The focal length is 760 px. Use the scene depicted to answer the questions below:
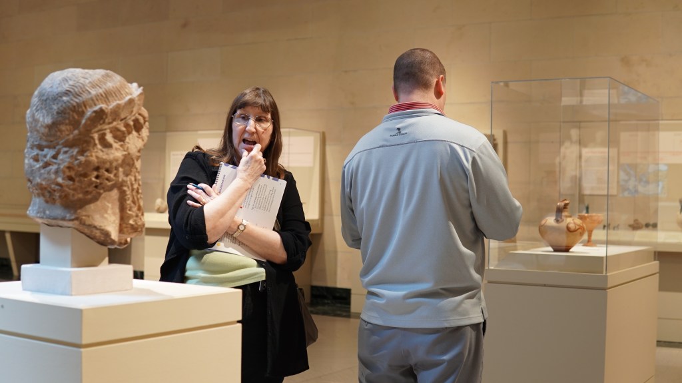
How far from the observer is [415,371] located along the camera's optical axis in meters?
2.67

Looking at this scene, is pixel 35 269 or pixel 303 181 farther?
pixel 303 181

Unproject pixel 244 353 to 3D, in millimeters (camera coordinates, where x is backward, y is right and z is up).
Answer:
(-2609, -330, -557)

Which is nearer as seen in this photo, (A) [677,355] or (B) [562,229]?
(B) [562,229]

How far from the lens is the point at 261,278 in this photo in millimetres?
2621

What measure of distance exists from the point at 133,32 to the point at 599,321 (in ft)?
28.5

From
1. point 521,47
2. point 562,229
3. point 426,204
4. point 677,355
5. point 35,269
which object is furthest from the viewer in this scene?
point 521,47

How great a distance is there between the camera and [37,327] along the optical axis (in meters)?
1.81

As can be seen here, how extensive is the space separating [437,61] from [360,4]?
6366 mm

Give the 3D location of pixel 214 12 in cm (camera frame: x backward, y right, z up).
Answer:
(-1009, -168, 237)

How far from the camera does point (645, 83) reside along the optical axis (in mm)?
7367

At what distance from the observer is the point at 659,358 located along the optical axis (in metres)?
6.10

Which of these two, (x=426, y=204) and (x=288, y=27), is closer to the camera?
(x=426, y=204)

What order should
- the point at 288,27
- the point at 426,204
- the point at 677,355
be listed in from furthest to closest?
1. the point at 288,27
2. the point at 677,355
3. the point at 426,204

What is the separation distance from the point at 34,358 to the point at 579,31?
693 centimetres

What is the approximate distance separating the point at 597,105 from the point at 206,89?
6.72m

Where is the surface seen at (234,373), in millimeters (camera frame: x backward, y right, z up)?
(-2100, -295, -501)

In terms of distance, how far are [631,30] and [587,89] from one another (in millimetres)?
3623

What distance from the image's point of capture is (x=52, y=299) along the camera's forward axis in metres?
1.84

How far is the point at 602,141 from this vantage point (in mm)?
4348

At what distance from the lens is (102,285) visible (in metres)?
1.97

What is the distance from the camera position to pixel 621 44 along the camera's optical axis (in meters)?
7.50

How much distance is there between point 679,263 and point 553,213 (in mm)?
3335
